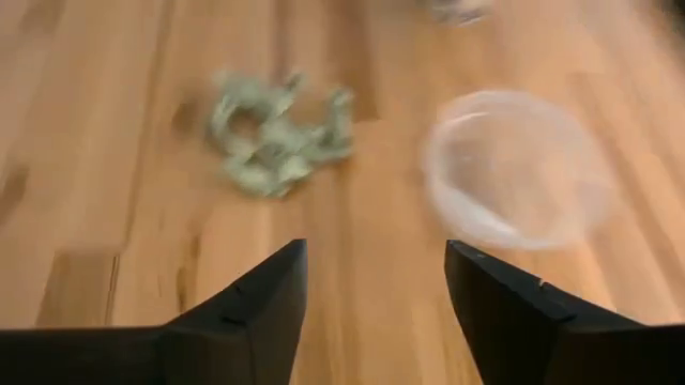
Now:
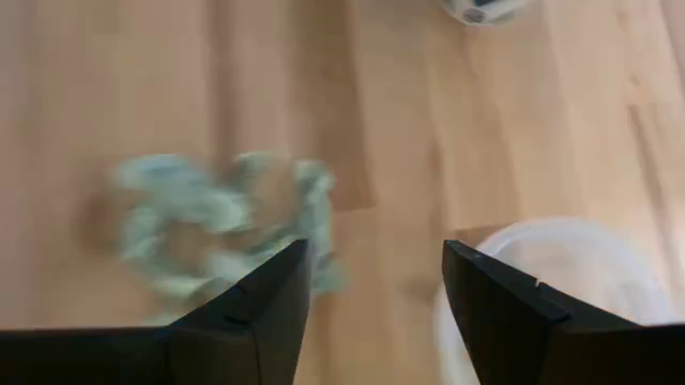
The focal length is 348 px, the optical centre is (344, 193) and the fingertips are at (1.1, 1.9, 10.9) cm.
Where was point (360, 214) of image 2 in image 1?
[371, 120]
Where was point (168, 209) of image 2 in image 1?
[241, 100]
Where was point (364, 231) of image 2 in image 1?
[374, 131]
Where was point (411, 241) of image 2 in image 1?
[408, 143]
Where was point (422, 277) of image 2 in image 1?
[417, 169]
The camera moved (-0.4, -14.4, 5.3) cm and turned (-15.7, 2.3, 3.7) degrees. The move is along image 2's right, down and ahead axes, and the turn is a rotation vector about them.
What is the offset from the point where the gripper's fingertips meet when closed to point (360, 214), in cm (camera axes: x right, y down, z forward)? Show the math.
Match in image 1: (371, 120)
Lens distortion: small
Without the rotation = (371, 120) rotated by (15.7, -2.3, -3.7) degrees = (350, 10)
Disparity in y = 10 − 214 = -204 px
Pixels from centre = 10 − 193 = -183 px
Depth = (focal length × move down − pixels from centre × move ahead) / disparity = (348 × (-14.4) − (-183) × 5.3) / (-204) = (-5011.2 − (-969.9)) / (-204) = -4041.3 / (-204) = 19.8 cm
Right of the camera = (x − centre x) × depth / focal length = (360 − 344) × 19.8 / 348 = 0.9 cm
Down from the camera = (y − centre y) × depth / focal length = (214 − 193) × 19.8 / 348 = 1.2 cm
From the fingertips = (right, down, depth) − fingertips = (0.9, 1.2, 19.8) − (1.1, 1.9, 10.9) = (-0.2, -0.7, 8.9) cm
Between the fingers? no
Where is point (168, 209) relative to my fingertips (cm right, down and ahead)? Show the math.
Match in image 1: (241, 100)
Lens distortion: small
Without the rotation = (241, 100) rotated by (15.7, -2.3, -3.7) degrees = (202, -7)
Disparity in y = -7 − 209 = -216 px
Pixels from centre = -7 − 193 = -200 px
Depth = (focal length × move down − pixels from centre × move ahead) / disparity = (348 × (-14.4) − (-200) × 5.3) / (-216) = (-5011.2 − (-1060)) / (-216) = -3951.2 / (-216) = 18.3 cm
Right of the camera = (x − centre x) × depth / focal length = (168 − 344) × 18.3 / 348 = -9.3 cm
Down from the camera = (y − centre y) × depth / focal length = (209 − 193) × 18.3 / 348 = 0.8 cm
From the fingertips = (right, down, depth) − fingertips = (-9.3, 0.8, 18.3) − (1.1, 1.9, 10.9) = (-10.4, -1.1, 7.4) cm
Between the fingers? no
